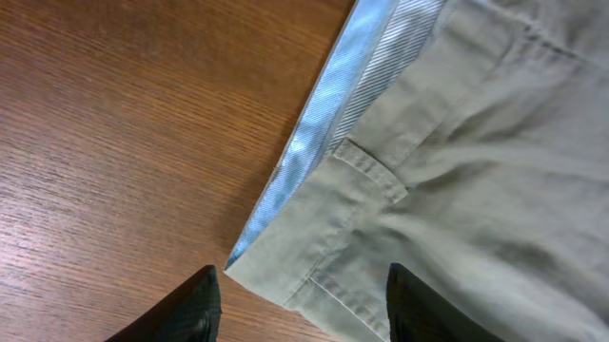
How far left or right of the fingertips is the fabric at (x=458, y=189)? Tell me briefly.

It's 0.091 m to the right.

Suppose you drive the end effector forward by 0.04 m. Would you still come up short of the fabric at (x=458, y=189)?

Yes.

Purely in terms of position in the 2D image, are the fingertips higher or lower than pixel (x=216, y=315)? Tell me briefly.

The fingertips are higher in the 2D image.

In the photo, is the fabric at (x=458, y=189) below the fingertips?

No.

